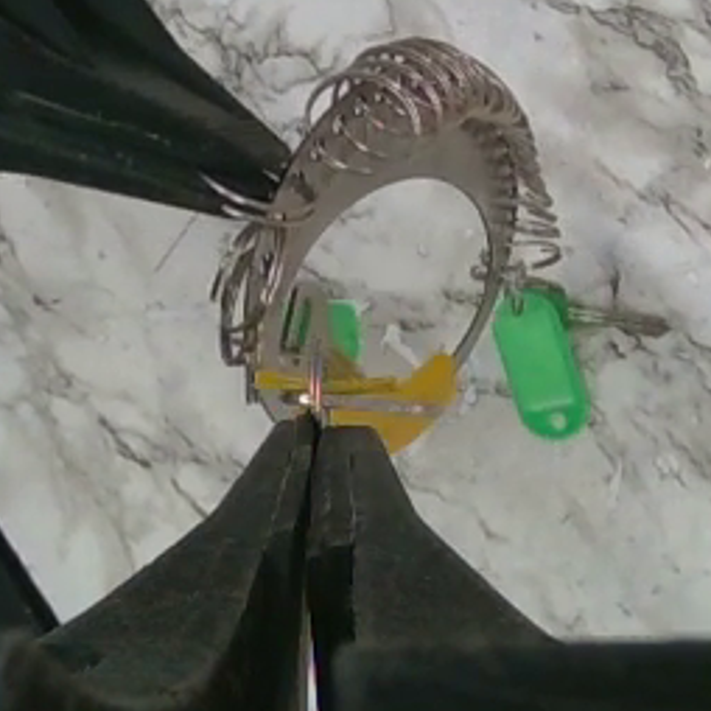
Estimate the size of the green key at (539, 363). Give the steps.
Real size ≈ 4.5 cm
Opposite edges: (524, 293), (556, 437)
Size in pixels = √((556 − 524)² + (437 − 293)²) = 148 px
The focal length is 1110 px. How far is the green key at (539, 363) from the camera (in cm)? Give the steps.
Depth = focal length × real size / size in pixels = 1110 × 4.5 / 148 = 33.8 cm
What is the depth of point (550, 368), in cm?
33.1
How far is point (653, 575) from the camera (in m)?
0.337
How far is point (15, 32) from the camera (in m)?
0.171
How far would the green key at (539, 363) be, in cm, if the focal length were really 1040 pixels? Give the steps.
Depth = focal length × real size / size in pixels = 1040 × 4.5 / 148 = 31.6 cm
